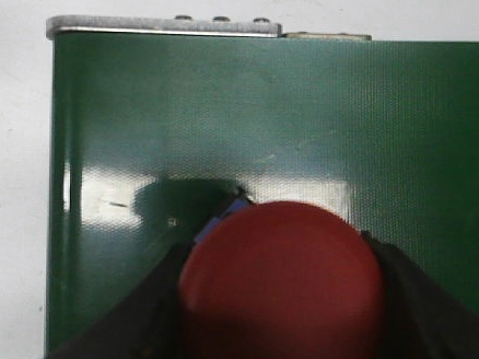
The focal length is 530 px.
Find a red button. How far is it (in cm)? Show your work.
Position in the image: (283, 296)
Edge pixels: (181, 318), (383, 304)
Size in pixels = √((383 − 181)² + (318 − 304)²) = 202 px
True size ≈ 4.0 cm
Depth = focal length × true size / size in pixels = 530 × 4.0 / 202 = 10.5 cm
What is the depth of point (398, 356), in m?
0.097
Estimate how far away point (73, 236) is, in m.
0.177
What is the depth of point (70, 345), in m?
0.079
